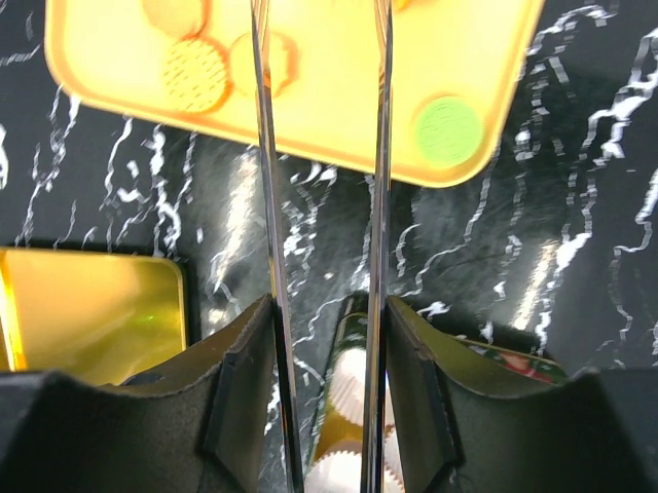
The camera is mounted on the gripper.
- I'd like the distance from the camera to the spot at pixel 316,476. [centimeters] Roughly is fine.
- 30 centimeters
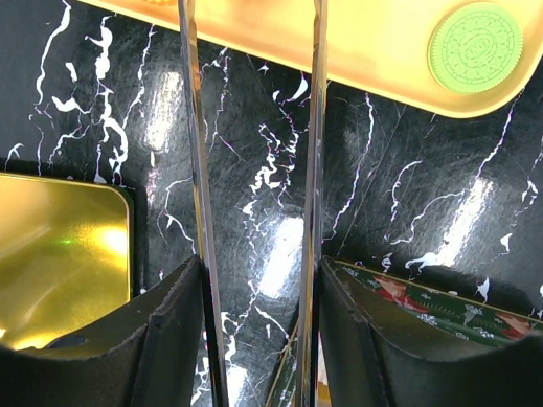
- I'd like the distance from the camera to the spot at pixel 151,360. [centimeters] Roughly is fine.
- 8 centimeters
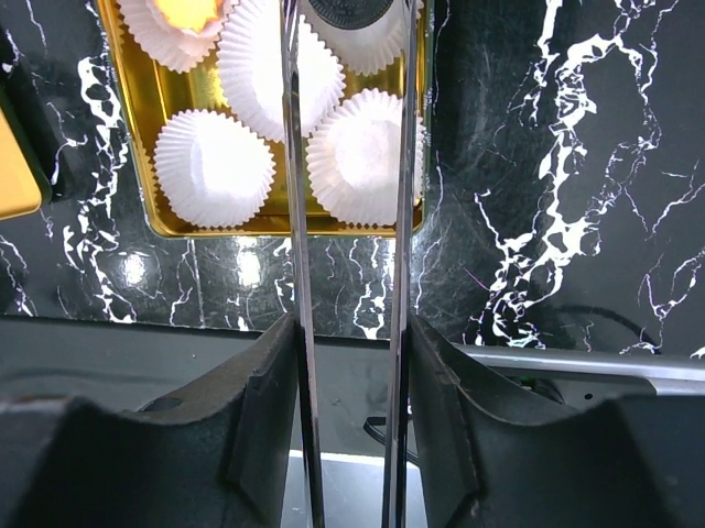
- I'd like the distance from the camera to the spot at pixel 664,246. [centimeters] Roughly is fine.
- 29 centimeters
